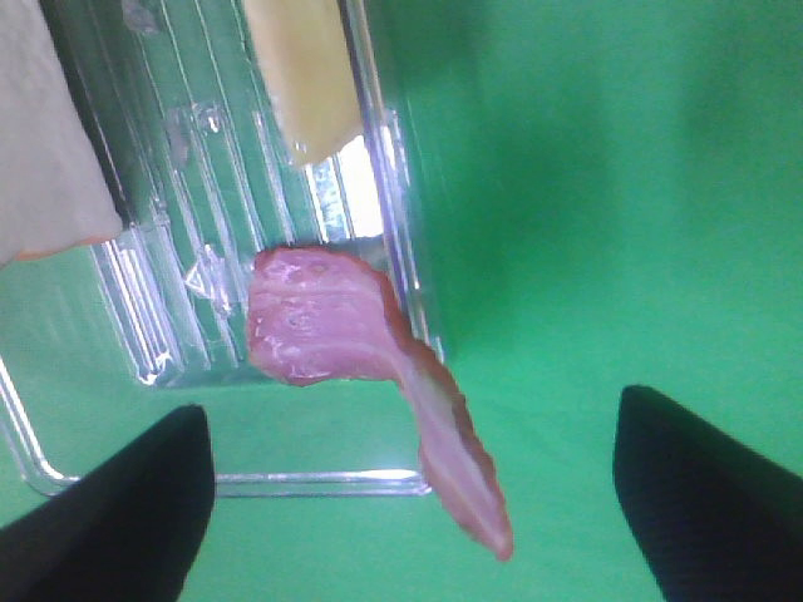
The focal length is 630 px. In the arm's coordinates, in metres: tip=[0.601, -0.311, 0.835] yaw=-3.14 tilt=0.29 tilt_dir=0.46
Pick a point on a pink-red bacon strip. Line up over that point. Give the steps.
Pink-red bacon strip: at (353, 340)
Spot straight below the gripper: (413, 409)
Gap right in the picture: about -0.032 m
Gap up in the picture: about -0.024 m (as if seen from straight overhead; perspective puts the point's pixel above the landing spot)
Picture right, in the arm's axes = (cos(yaw), sin(yaw)) = (cos(-3.14), sin(-3.14)) = (-1.000, -0.002)
Picture up, in the arm's axes = (-sin(yaw), cos(yaw)) = (0.002, -1.000)
Move = gap right * picture right + gap up * picture up = -0.032 * (-1.000, -0.002) + (-0.024) * (0.002, -1.000) = (0.032, 0.024) m
Goal = tip + move = (0.601, -0.311) + (0.032, 0.024) = (0.633, -0.287) m
Length of the move = sqrt(0.032^2 + 0.024^2) = 0.040 m
Lined up before moving (within 0.02 m)? 0.040 >= 0.02, so no
